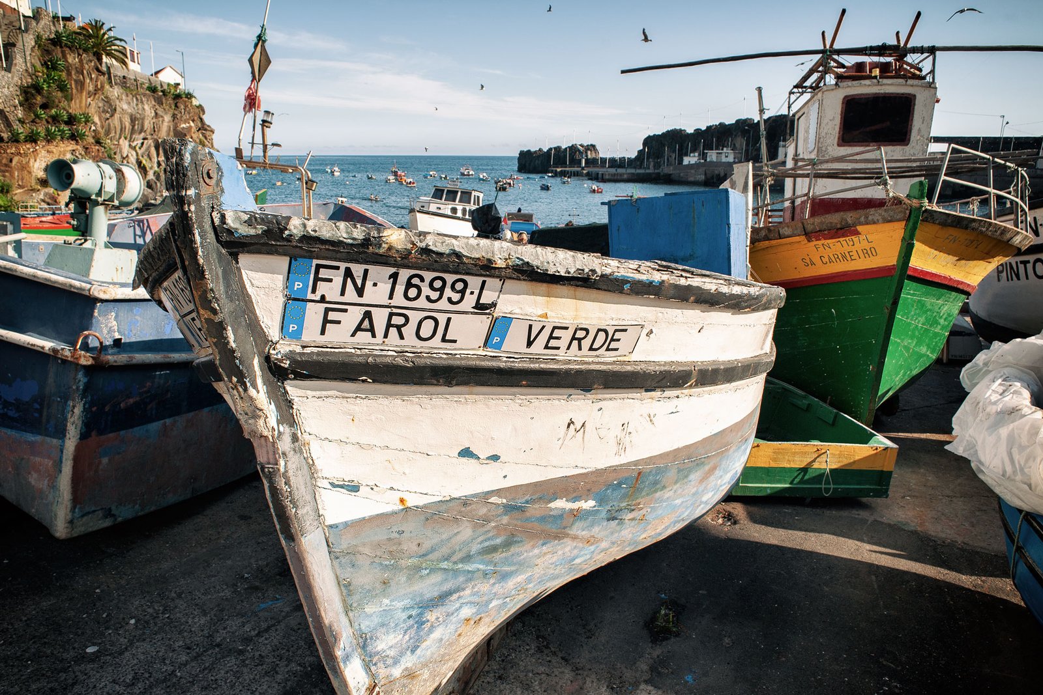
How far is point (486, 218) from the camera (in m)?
3.801
